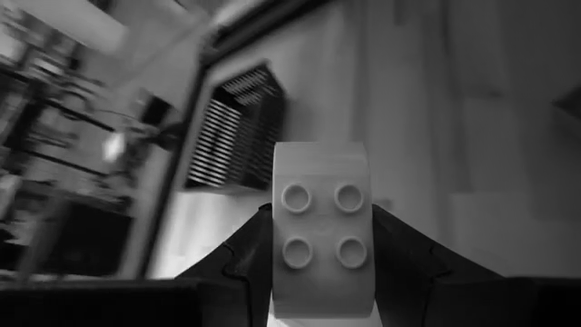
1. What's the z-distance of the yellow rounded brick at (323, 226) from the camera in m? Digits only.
0.089
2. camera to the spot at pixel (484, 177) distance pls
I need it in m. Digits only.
0.199
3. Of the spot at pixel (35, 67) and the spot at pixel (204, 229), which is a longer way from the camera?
spot at pixel (35, 67)
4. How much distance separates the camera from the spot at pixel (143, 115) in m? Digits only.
2.952
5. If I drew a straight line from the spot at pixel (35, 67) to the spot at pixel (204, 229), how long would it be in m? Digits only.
4.250
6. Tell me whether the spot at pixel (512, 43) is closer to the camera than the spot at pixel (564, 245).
No.
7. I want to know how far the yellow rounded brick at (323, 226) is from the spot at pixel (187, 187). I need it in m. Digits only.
0.288
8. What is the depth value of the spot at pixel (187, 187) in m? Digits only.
0.344
